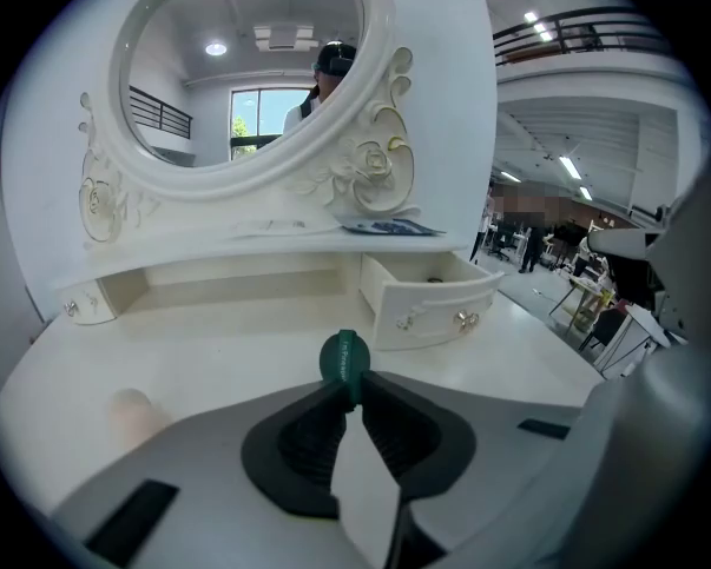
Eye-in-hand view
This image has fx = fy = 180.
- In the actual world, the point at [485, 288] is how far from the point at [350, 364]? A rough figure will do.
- 0.16 m
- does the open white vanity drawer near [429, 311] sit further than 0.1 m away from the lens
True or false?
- true
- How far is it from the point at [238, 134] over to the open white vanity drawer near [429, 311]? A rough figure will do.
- 0.39 m
